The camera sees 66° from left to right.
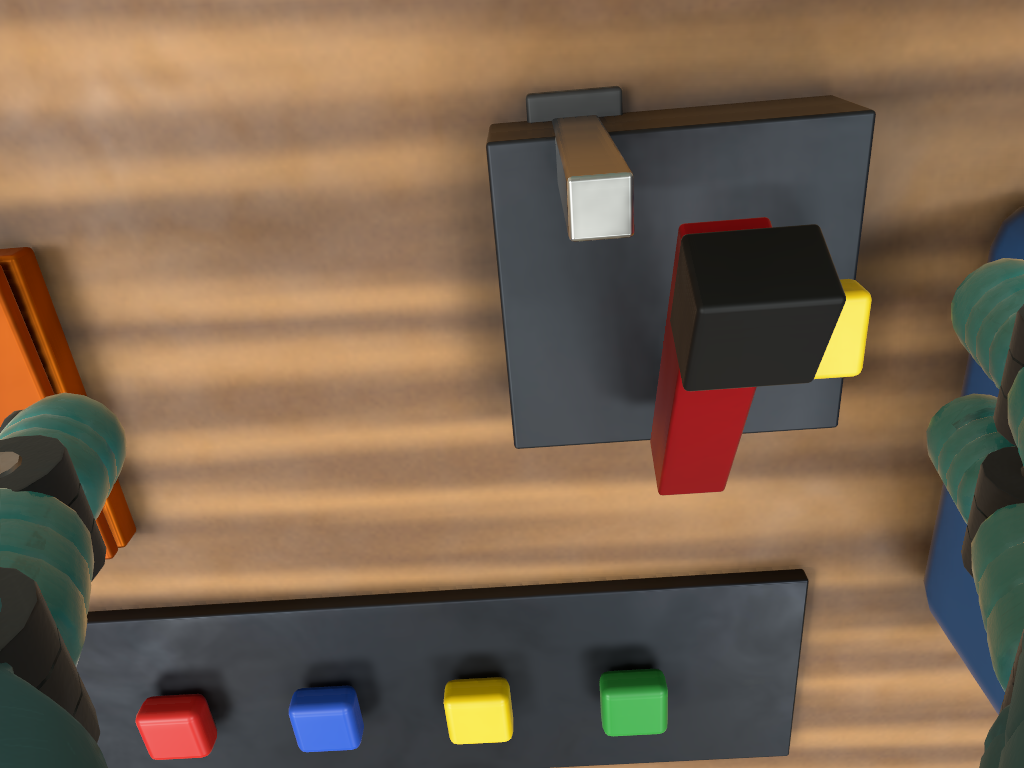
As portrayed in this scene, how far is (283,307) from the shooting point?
41.3 cm

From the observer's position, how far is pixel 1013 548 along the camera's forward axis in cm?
9.7

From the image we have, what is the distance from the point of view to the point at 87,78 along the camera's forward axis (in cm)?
36.2

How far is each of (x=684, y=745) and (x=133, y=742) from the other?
15.10 inches

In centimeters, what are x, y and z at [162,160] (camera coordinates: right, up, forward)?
(-16.8, 10.8, 37.9)

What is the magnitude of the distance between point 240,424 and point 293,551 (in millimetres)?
92

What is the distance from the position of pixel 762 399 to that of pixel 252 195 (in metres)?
0.268

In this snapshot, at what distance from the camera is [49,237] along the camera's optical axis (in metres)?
0.396

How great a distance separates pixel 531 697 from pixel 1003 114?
0.430 metres

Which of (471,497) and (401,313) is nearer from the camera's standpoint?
(401,313)

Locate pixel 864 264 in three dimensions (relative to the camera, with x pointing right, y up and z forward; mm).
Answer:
(179, 61, 400)

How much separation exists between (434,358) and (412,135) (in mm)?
117

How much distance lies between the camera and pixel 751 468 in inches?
17.98

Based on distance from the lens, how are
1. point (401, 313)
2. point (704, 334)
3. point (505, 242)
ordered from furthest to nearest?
1. point (401, 313)
2. point (505, 242)
3. point (704, 334)

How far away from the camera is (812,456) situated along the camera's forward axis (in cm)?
45.3

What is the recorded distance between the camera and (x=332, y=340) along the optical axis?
1.382ft

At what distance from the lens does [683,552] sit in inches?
19.09

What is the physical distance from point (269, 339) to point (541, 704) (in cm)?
30.2

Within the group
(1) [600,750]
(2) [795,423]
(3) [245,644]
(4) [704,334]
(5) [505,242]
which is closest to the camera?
(4) [704,334]

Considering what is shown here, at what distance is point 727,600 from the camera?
0.487m

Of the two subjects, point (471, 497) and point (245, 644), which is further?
point (245, 644)

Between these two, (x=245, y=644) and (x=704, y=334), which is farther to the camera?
(x=245, y=644)

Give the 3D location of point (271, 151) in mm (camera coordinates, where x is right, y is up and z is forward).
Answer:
(-115, 111, 376)
